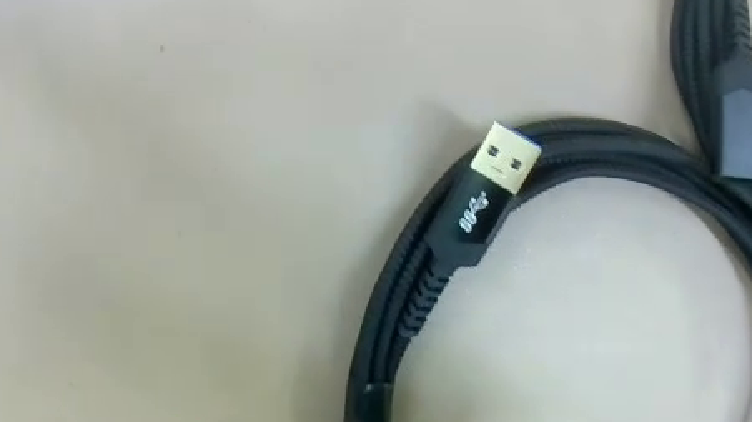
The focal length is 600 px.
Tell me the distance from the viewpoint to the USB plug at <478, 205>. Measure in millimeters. 137 mm
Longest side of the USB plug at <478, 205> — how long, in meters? 0.04 m
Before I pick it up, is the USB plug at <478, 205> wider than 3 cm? nope
